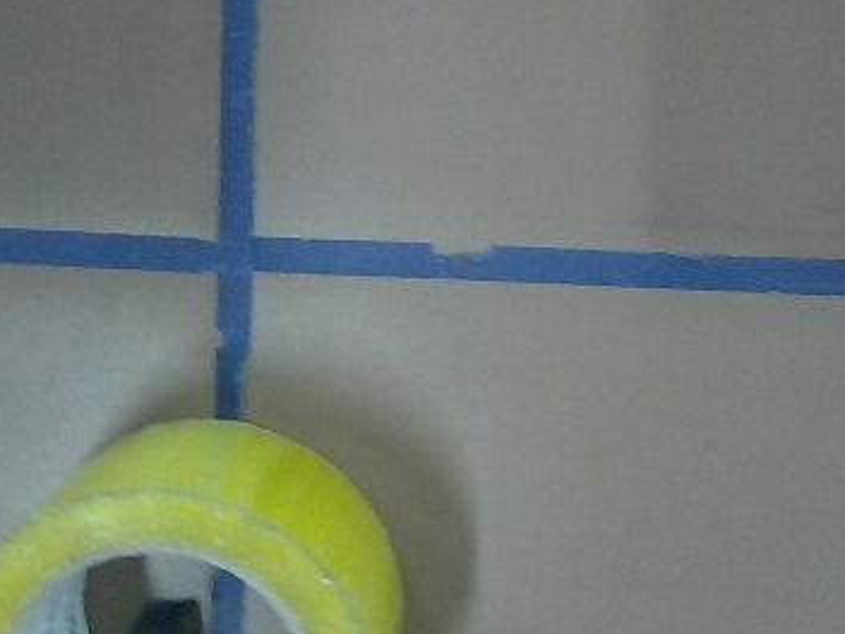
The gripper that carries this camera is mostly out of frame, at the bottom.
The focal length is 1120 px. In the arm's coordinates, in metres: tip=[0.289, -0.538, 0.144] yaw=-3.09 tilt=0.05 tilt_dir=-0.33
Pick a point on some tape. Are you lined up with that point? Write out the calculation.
Tape: at (226, 493)
Where the gripper would land: (526, 382)
Gap right in the picture ≈ -0.074 m
Gap up in the picture ≈ -0.018 m
Picture right, in the arm's axes = (cos(yaw), sin(yaw)) = (cos(-3.09), sin(-3.09)) = (-0.999, -0.052)
Picture up, in the arm's axes = (-sin(yaw), cos(yaw)) = (0.052, -0.999)
Move = gap right × picture right + gap up × picture up = -0.074 × (-0.999, -0.052) + (-0.018) × (0.052, -0.999) = (0.073, 0.022) m
Goal = tip + move = (0.289, -0.538) + (0.073, 0.022) = (0.362, -0.516) m
Distance to move = √(0.073² + 0.022²) = 0.076 m
Lined up (within 0.02 m)? 0.076 ≥ 0.02, so no
